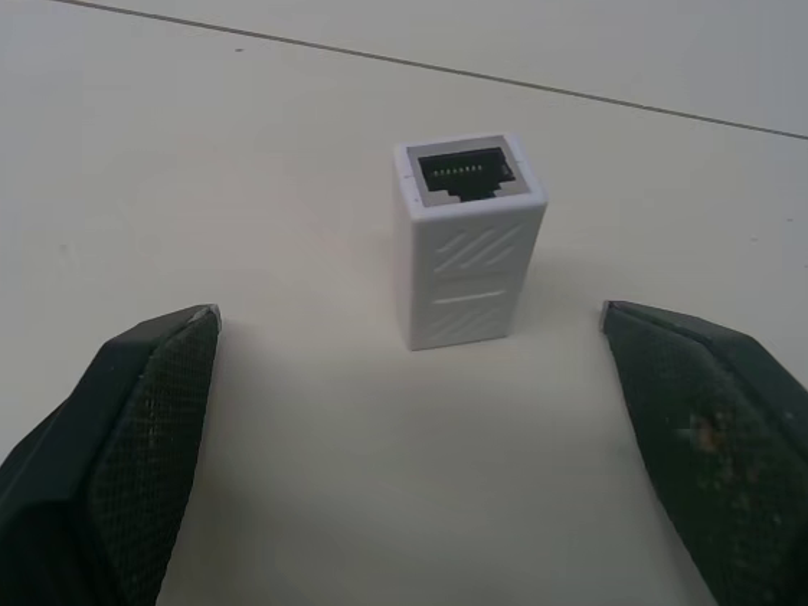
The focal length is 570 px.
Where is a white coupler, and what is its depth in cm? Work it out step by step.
Position in the image: (468, 261)
Endpoints: (409, 246), (536, 236)
Size in the image = √((536 - 409)² + (246 - 236)²) = 127 px
Actual size ≈ 1.9 cm
Depth = focal length · actual size / size in the image = 570 · 1.9 / 127 = 8.5 cm
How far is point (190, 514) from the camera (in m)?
0.084
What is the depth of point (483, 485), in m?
0.088
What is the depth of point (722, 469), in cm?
6.7
